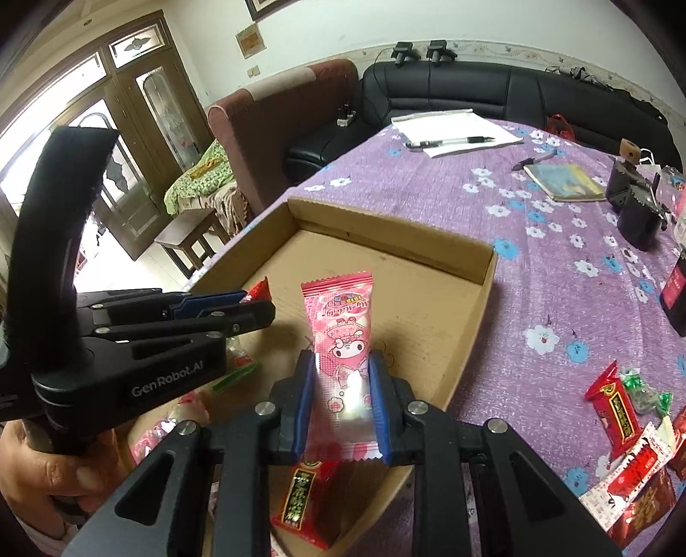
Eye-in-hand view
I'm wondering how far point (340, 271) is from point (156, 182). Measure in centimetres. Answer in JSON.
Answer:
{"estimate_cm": 305.4}
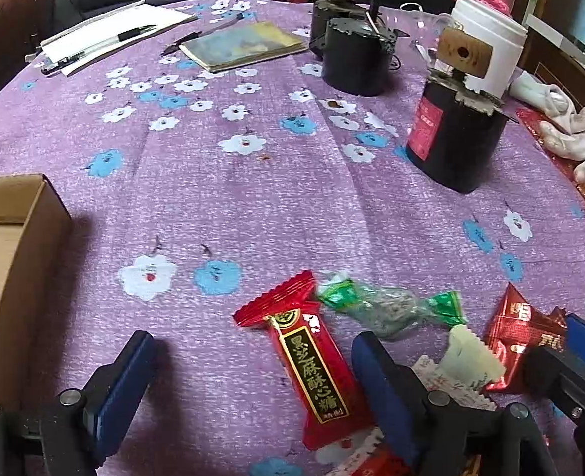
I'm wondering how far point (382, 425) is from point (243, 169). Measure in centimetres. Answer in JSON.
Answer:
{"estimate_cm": 13.9}
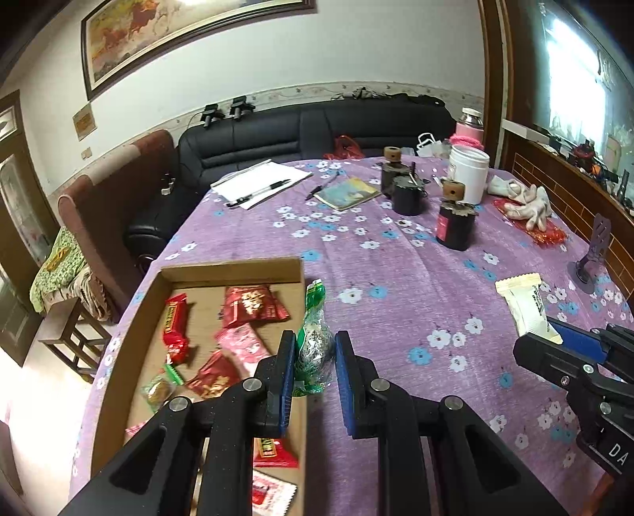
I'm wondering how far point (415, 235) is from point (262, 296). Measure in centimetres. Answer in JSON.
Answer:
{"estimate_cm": 23.9}
